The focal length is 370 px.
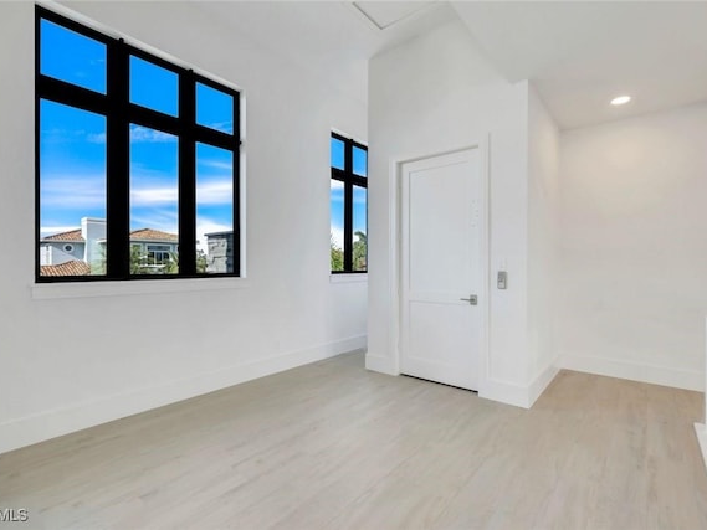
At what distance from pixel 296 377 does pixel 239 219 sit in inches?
71.0

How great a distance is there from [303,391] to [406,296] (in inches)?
57.7

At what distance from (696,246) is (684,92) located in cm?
146

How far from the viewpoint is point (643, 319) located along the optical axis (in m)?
4.02

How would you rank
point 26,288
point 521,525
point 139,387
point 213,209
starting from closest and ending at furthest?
point 521,525 → point 26,288 → point 139,387 → point 213,209

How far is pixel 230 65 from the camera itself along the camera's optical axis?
3715 mm

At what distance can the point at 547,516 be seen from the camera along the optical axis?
1863mm

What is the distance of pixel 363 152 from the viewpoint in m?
5.70

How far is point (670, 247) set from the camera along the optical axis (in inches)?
153

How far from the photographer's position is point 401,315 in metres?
4.09

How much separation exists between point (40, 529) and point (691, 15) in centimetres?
462

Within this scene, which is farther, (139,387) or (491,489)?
(139,387)

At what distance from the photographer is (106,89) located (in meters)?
2.90

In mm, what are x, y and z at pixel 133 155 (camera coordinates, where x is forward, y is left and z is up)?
(3072, 1873, 929)

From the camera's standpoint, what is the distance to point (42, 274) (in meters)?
2.58

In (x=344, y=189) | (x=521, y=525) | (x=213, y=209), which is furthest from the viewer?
(x=344, y=189)

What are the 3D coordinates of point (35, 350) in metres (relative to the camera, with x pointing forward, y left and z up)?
(2.48, 2.21, -0.60)

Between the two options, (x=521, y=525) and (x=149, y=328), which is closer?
(x=521, y=525)

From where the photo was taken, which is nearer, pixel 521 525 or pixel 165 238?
pixel 521 525

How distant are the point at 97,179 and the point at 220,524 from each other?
262 cm

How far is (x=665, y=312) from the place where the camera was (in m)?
3.91

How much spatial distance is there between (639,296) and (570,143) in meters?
1.84

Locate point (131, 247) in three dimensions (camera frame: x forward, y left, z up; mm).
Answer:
(3056, 1885, 147)
